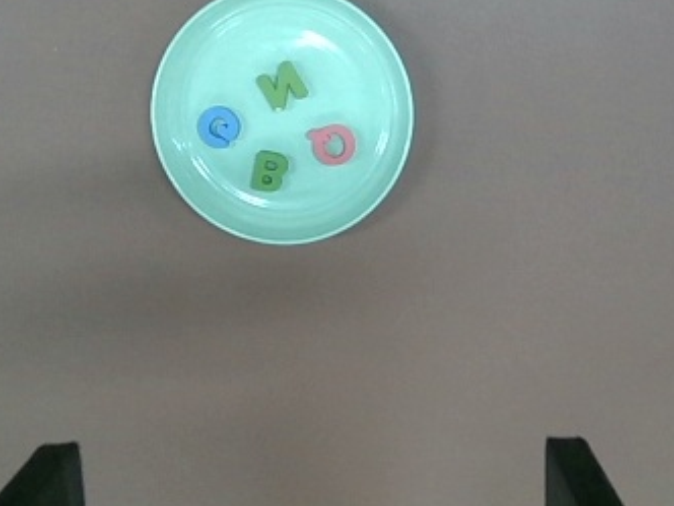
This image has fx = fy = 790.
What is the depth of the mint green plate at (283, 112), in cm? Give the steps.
True span ≈ 19.7 cm
Edge pixels: (189, 21), (374, 206)
Span in pixels = √((374 − 189)² + (206 − 21)²) = 262 px
Distance = focal length × true span / span in pixels = 790 × 19.7 / 262 = 59.4 cm
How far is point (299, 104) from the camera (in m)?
0.613
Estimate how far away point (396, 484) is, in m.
0.670
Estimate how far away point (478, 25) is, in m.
0.603
